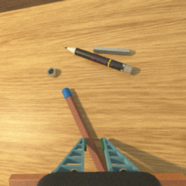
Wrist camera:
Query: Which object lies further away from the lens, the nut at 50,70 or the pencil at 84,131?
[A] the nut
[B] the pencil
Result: [A] the nut
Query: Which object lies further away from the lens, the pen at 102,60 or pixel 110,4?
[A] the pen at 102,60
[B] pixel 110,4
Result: [B] pixel 110,4
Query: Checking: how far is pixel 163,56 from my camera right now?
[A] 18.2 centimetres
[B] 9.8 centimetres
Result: [A] 18.2 centimetres
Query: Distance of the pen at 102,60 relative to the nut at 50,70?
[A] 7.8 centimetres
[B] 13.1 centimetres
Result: [A] 7.8 centimetres
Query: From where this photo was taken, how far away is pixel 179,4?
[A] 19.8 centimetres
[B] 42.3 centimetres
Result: [A] 19.8 centimetres
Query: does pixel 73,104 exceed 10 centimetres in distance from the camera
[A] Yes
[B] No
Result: [A] Yes
